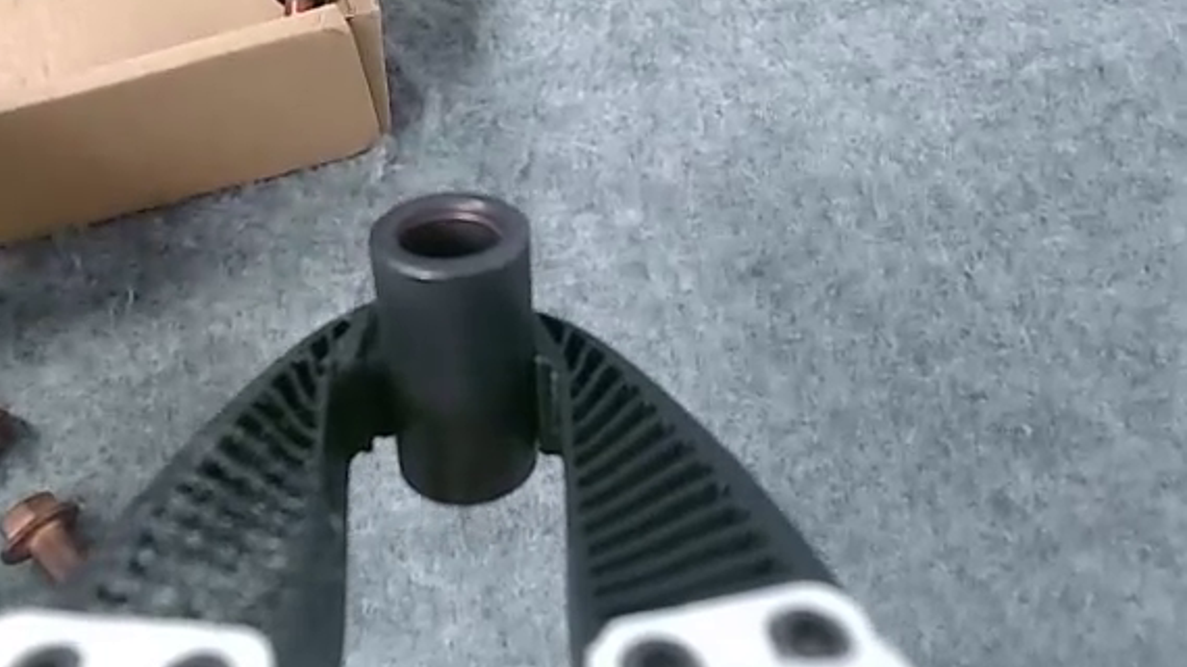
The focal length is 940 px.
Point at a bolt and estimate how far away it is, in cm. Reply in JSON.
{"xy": [36, 532], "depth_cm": 23.2}
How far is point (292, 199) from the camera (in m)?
0.276
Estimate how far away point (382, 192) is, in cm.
27.5
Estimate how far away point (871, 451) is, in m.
0.242
